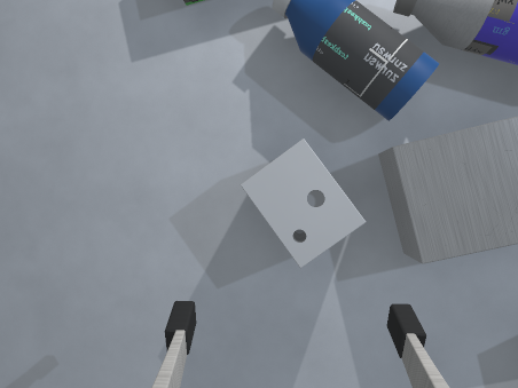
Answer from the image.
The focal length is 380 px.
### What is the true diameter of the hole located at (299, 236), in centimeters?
1.0

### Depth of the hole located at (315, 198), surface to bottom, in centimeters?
0.6

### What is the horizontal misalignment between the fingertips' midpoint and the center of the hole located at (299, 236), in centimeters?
1.1

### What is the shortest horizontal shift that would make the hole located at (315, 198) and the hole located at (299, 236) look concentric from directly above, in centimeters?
3.0

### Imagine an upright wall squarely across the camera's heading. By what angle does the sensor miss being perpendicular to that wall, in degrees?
6

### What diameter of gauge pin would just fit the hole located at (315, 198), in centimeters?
1.3

